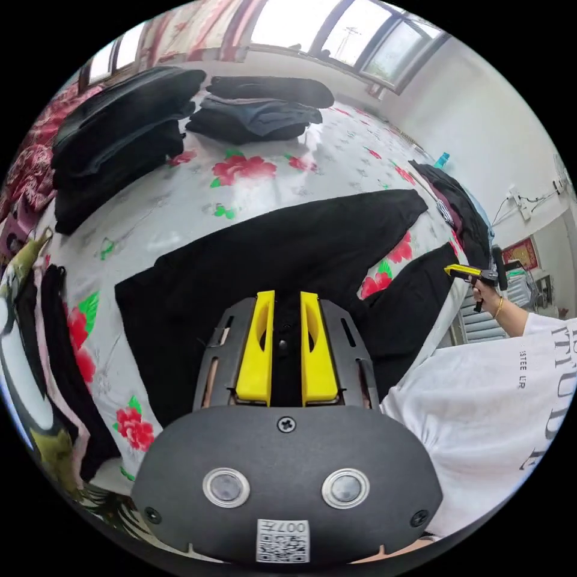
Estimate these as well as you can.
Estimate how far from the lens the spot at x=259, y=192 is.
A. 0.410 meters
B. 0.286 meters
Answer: B
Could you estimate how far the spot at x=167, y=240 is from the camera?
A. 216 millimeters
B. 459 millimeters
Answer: A
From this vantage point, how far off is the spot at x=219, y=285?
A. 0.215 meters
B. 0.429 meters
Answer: A
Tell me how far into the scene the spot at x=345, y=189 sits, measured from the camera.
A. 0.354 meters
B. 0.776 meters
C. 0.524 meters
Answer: A
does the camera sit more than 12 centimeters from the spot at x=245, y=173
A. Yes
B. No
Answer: A
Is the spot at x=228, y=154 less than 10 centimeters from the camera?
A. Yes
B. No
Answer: B
